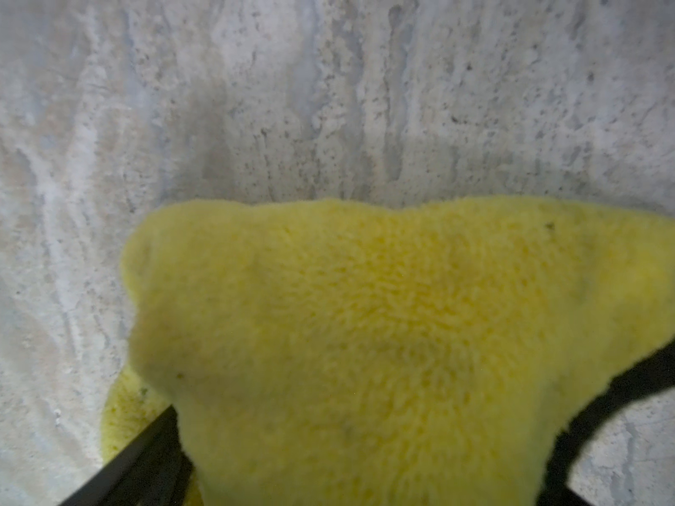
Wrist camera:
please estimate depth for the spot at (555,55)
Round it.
Close to 9 cm.
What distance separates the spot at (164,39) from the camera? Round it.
Maybe 8 cm.
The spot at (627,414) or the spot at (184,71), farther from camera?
It would be the spot at (627,414).
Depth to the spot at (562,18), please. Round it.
About 8 cm from the camera.
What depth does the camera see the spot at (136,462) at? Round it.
Somewhere near 6 cm.
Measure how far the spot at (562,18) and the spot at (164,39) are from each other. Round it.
About 11 cm, straight-line.
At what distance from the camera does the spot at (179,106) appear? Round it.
I'd estimate 8 cm.
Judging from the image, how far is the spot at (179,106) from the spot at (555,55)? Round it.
Roughly 11 cm in a straight line.
